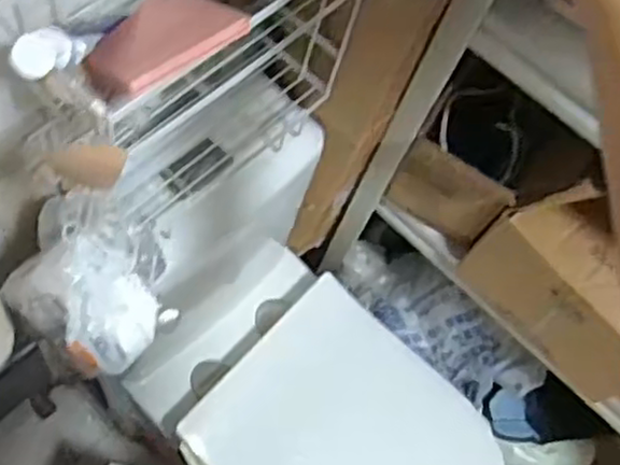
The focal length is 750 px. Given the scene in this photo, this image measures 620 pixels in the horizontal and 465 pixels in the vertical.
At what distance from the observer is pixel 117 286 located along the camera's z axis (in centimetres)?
70.2

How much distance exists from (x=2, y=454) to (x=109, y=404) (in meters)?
0.210

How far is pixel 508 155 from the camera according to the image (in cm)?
99.9

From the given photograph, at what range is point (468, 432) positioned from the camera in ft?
3.680

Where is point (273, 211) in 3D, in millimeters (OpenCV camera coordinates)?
(-57, -32, 1144)

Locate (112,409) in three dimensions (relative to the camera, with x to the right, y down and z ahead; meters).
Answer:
(-0.373, 0.335, 1.385)

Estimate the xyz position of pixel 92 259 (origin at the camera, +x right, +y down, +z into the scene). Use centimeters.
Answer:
(-20.6, 2.6, 69.0)

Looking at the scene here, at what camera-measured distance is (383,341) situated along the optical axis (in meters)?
1.148

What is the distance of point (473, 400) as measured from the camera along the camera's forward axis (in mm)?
1194

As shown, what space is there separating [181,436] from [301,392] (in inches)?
7.45

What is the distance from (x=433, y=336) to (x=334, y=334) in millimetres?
151

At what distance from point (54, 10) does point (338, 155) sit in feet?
1.487

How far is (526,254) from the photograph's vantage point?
3.061 feet

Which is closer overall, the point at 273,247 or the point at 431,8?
the point at 431,8

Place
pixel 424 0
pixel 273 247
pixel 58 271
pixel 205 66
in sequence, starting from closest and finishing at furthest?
pixel 205 66
pixel 58 271
pixel 424 0
pixel 273 247

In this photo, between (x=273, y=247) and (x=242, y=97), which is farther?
(x=273, y=247)

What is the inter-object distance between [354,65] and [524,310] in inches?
15.27

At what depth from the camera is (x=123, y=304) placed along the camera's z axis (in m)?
0.693

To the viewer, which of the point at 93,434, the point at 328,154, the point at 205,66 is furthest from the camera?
the point at 93,434

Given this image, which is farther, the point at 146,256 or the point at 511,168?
the point at 511,168

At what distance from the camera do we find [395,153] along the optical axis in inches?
39.92

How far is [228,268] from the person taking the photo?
1.119 m

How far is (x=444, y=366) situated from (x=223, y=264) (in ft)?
1.196
